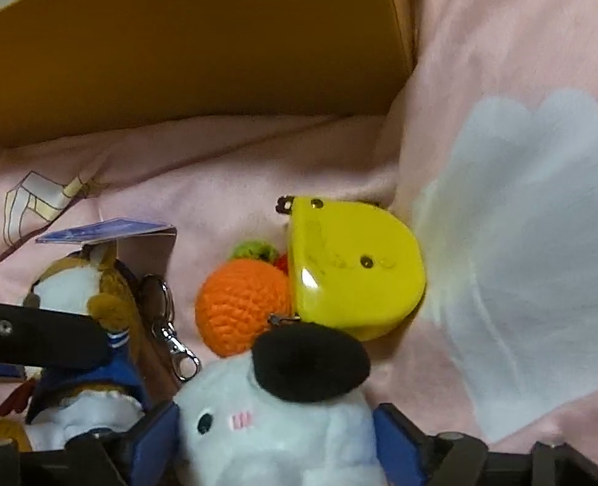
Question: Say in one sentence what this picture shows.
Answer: Plush toys, an orange ball with a green top and a shiny yellow object lie together on pink fabric near a box.

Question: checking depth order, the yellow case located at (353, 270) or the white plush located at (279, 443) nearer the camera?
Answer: white plush

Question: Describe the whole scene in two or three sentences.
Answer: A white plush with a black ear sits at the front on pink fabric, with a brown and white plush in blue clothing to its left. Behind them are a round orange item with a green top and a glossy yellow rounded object. A yellowish-brown box is at the top, and dark gripper parts show along the bottom and left edges.

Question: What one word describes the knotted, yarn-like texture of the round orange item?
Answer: crocheted

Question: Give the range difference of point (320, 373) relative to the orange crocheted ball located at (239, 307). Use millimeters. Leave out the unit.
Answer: -30

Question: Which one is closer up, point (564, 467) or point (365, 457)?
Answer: point (564, 467)

